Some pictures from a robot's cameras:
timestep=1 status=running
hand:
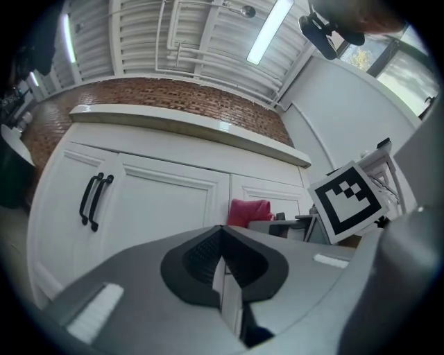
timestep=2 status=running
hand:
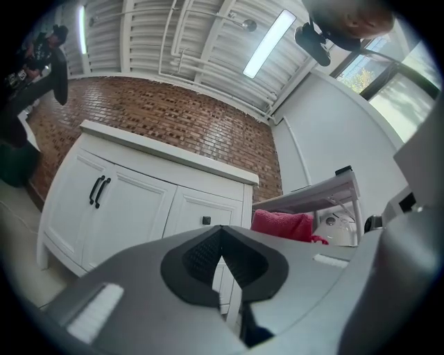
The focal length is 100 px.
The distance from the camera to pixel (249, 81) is 1.582m.
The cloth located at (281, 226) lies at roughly 0.103m from the camera.
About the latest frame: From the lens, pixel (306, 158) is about 1.144m away.
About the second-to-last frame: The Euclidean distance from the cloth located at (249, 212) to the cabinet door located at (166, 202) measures 0.161m.
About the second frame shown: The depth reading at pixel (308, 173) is 1.062m.
